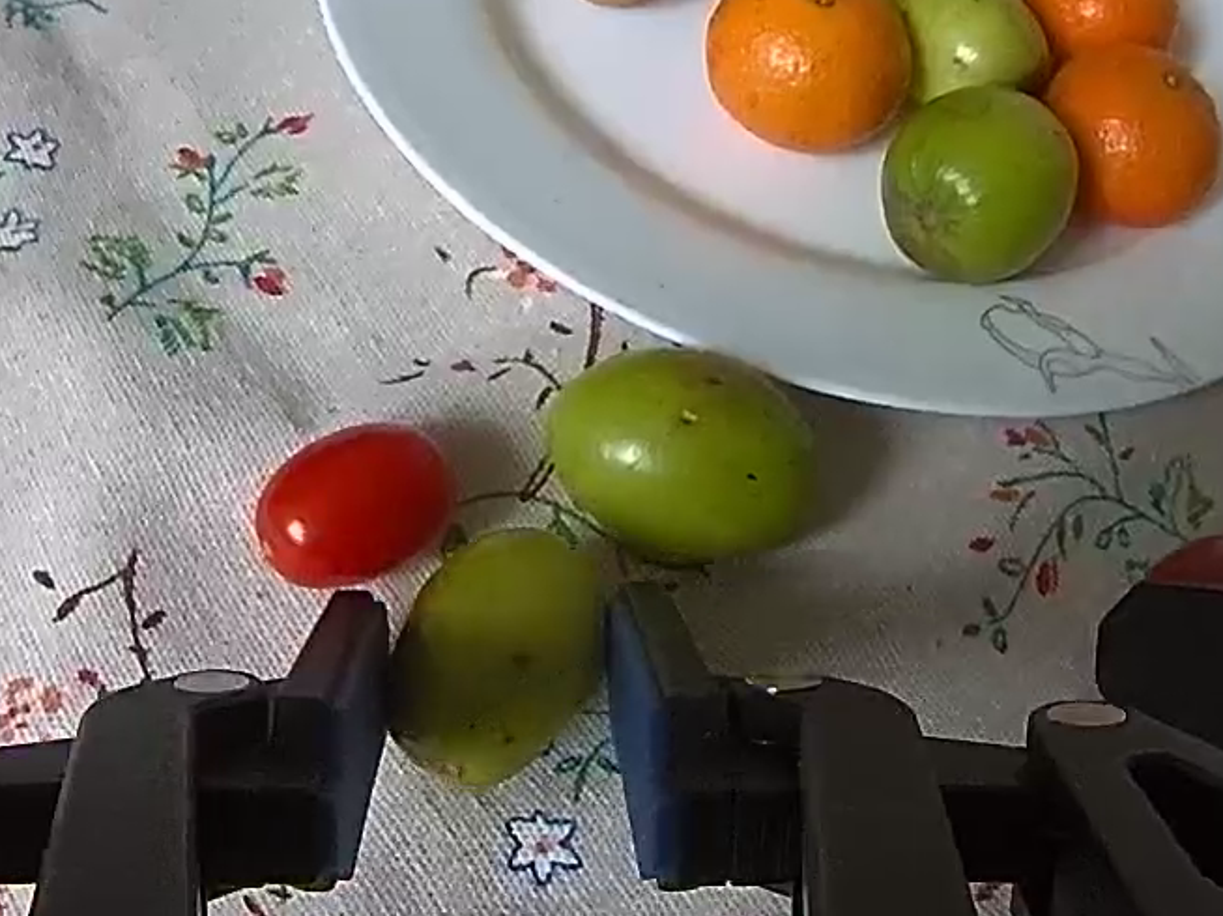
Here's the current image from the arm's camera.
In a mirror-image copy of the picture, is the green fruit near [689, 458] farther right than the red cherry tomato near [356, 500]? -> no
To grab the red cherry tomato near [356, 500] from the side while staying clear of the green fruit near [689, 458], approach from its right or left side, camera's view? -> left
